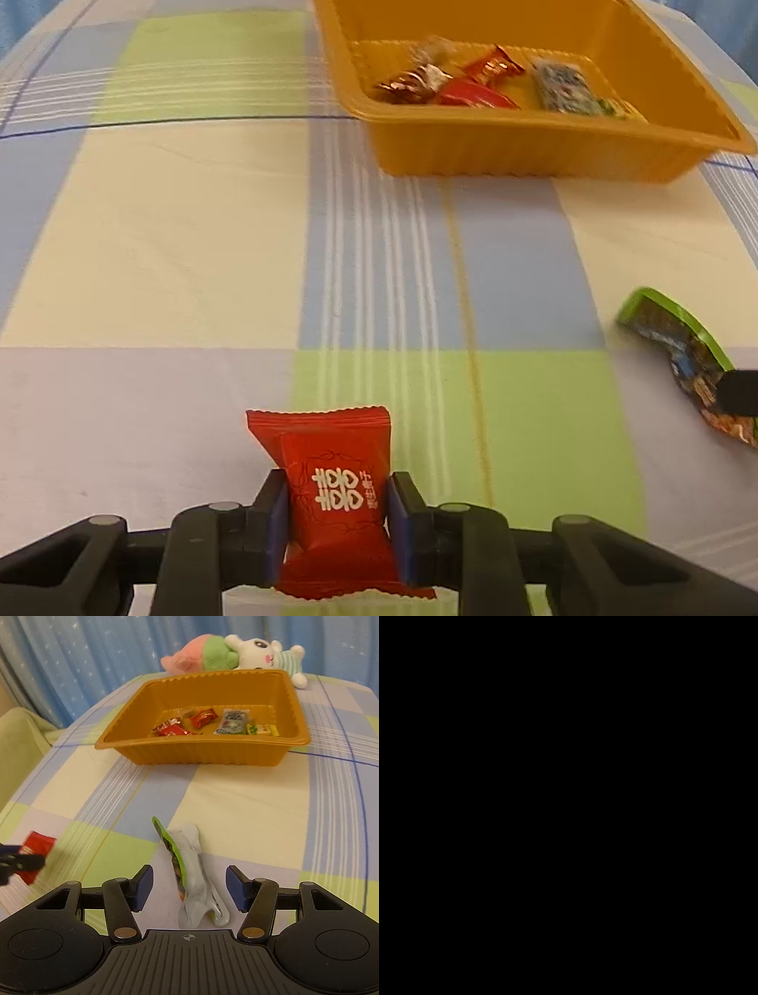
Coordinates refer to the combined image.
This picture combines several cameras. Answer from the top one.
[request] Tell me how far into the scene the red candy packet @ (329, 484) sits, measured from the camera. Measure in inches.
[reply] 5.7 inches or so.
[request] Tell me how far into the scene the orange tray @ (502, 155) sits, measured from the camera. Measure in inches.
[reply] 11.8 inches or so.
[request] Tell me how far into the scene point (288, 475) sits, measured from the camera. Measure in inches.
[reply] 5.7 inches or so.
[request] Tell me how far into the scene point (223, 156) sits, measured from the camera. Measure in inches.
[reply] 12.2 inches or so.
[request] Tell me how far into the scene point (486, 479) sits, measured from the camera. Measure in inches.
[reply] 8.2 inches or so.
